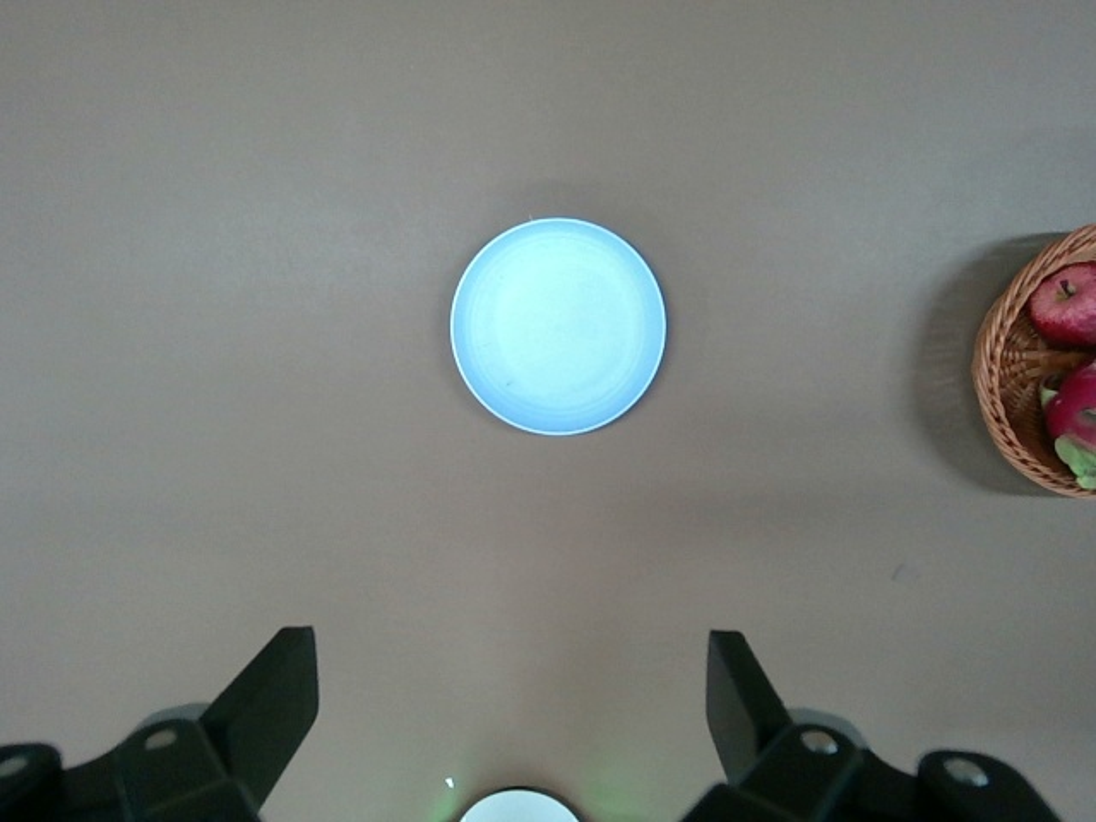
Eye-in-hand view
[request] Poking the apple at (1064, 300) so it moves toward the image's vertical centre line: right or left side? Answer in JSON.
[reply] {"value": "right"}
[request] Is the apple most distant from the right or left edge of the photo? Answer in JSON.
[reply] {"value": "left"}
[request] The basket at (1014, 358) would fall on which page of a book spread, left or right, if the image is printed mirrored? Answer in JSON.
[reply] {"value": "left"}
